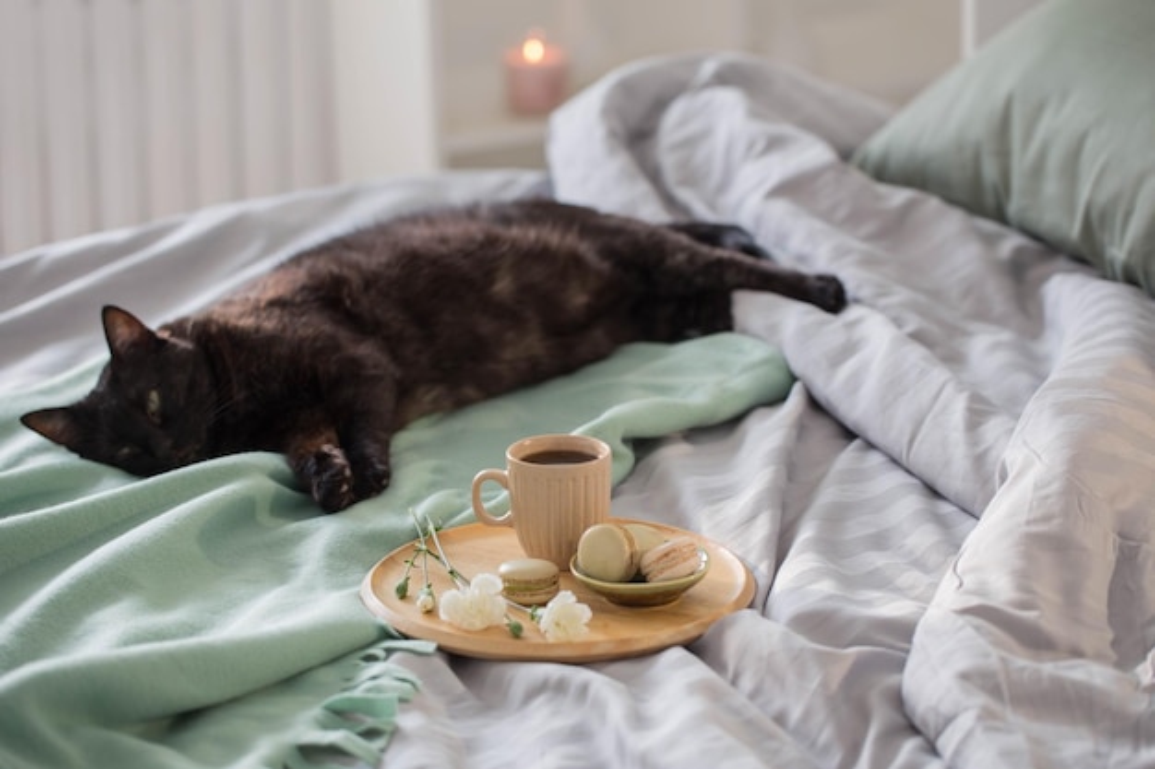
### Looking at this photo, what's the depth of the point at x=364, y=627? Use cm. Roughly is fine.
169 centimeters.

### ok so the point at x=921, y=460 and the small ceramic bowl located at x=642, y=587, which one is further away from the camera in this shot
The point at x=921, y=460.

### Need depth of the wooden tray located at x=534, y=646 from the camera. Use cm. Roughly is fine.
It's roughly 165 centimeters from the lens.

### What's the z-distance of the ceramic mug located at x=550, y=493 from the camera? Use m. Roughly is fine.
The depth is 1.74 meters.

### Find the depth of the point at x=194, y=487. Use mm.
Close to 1933 millimeters.

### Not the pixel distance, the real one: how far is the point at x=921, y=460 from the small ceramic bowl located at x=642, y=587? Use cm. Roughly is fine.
Somewhere around 36 centimeters.

